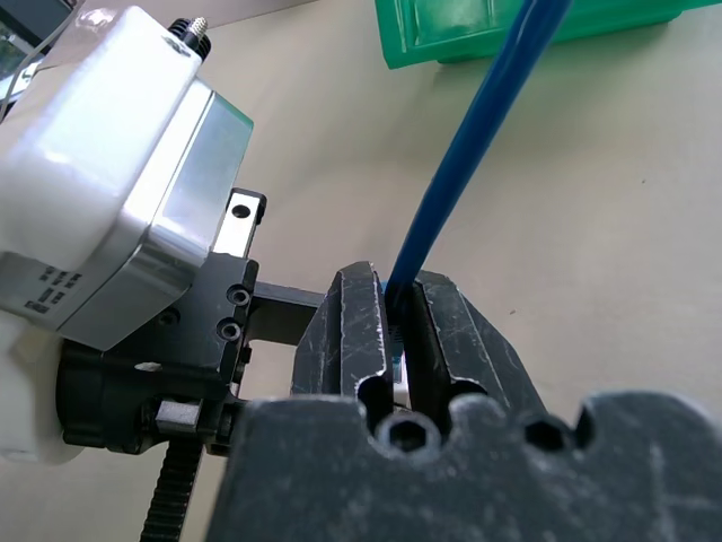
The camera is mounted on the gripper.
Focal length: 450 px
Q: In terms of distance from the camera, does the surface at 98,430 exceed the surface at 587,344?
A: nope
Q: Could you check if the surface at 379,204 is closer to the camera than 400 millimeters?
A: yep
Q: How far does the surface at 111,427 lie from the point of view of this shot (millimeters)?
A: 101 millimeters
Q: Which one is closer up, the surface at 29,434 or the surface at 600,358?
A: the surface at 29,434
Q: Give the depth of the surface at 147,442 relative to the camera. In millimeters, please.
A: 106 millimeters
Q: Roughly how far is the surface at 379,204 from the surface at 98,430 in the actual scene (millimeters)?
A: 157 millimeters
Q: Let me check the distance from the surface at 587,344 to the surface at 111,427. In millimeters, please.
A: 142 millimeters
Q: The surface at 147,442 is how far from the surface at 600,358 (millimeters)?
A: 136 millimeters
